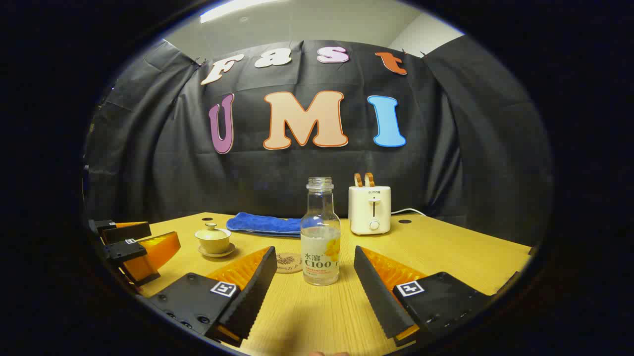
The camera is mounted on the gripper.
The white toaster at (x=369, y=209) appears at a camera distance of fifty-one centimetres.
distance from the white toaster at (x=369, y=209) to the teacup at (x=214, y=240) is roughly forty-eight centimetres
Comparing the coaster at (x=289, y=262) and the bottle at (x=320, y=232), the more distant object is the coaster.
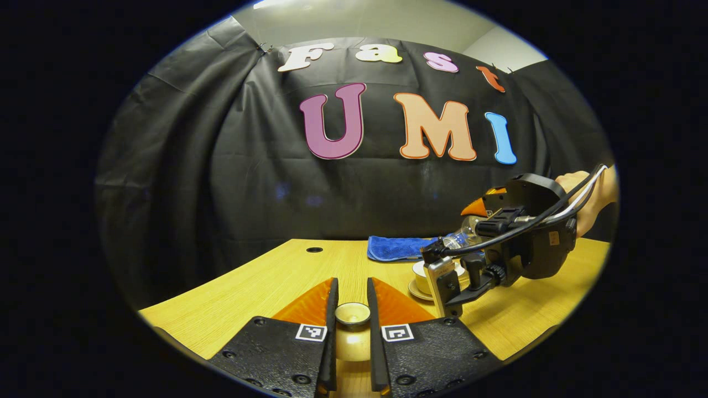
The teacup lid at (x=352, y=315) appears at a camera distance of ten centimetres.
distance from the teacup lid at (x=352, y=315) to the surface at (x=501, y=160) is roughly eighty-four centimetres
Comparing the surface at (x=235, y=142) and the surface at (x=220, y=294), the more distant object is the surface at (x=235, y=142).
